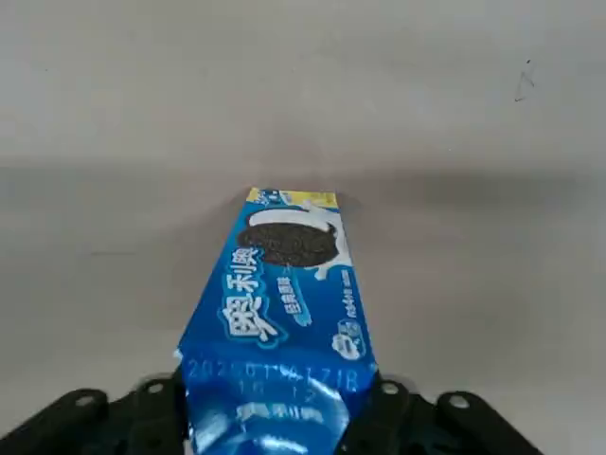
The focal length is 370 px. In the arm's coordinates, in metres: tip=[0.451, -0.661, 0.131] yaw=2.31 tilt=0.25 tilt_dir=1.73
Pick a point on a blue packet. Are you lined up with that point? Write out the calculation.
Blue packet: pixel (278, 365)
Going straight down, the gripper lands at: (260, 255)
Error right in the image ≈ -0.009 m, ignoring height (the point only appears right of the landing spot because of the viewpoint)
Error up in the image ≈ 0.031 m, ignoring height (the point only appears below the landing spot because of the viewpoint)
Image right, in the arm's axes = (cos(yaw), sin(yaw)) = (cos(2.31), sin(2.31)) = (-0.674, 0.739)
Image up, in the arm's axes = (-sin(yaw), cos(yaw)) = (-0.739, -0.674)
Move = error right × image right + error up × image up = -0.009 × (-0.674, 0.739) + 0.031 × (-0.739, -0.674) = (-0.017, -0.028) m
Goal = tip + move = (0.451, -0.661) + (-0.017, -0.028) = (0.434, -0.689) m
Length of the move = √((-0.017)² + (-0.028)²) = 0.033 m
Lined up (within 0.02 m)? 0.033 ≥ 0.02, so no
